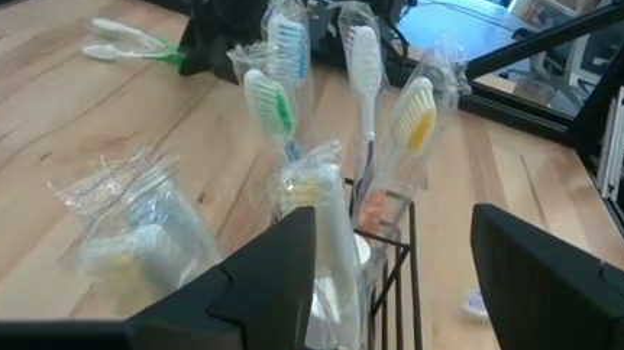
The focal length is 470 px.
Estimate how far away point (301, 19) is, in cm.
20.0
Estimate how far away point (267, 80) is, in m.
0.181
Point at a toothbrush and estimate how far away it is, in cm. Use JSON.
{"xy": [264, 93], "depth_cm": 18.0}
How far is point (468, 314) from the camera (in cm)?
35.1
